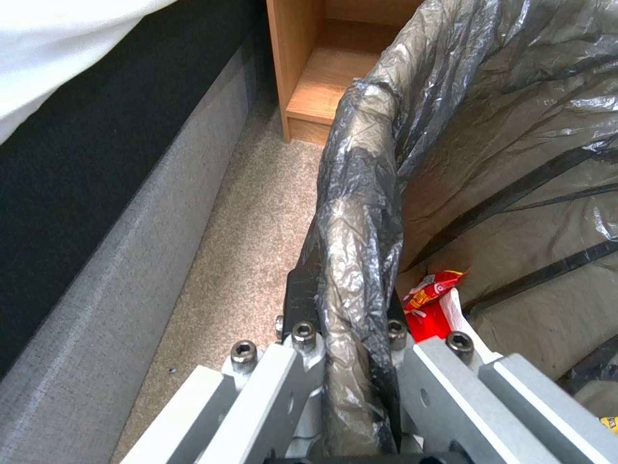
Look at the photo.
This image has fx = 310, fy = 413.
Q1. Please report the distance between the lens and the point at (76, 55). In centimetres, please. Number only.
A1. 29.3

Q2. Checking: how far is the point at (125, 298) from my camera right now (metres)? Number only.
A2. 0.409

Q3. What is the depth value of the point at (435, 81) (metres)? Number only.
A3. 0.166

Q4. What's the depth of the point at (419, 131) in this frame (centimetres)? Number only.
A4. 17.0

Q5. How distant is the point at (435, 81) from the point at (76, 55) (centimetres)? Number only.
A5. 31.7

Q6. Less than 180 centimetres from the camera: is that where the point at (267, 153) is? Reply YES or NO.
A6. YES.

